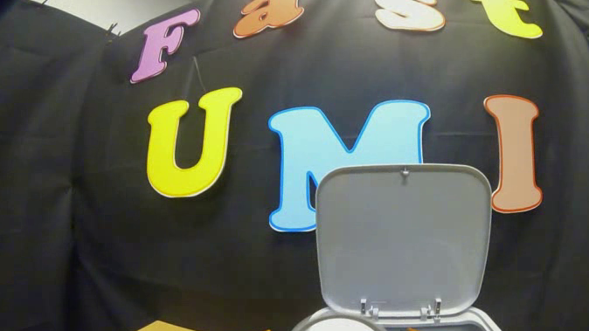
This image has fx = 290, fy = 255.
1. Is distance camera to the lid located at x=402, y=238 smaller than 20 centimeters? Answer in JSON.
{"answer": false}
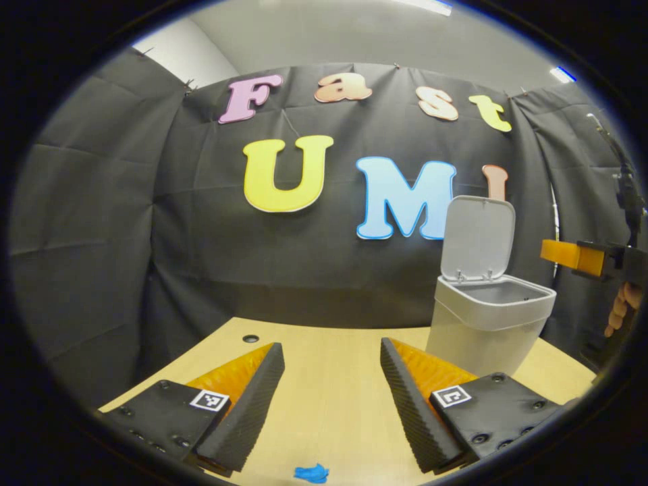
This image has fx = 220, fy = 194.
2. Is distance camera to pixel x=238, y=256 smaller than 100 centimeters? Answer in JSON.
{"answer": true}
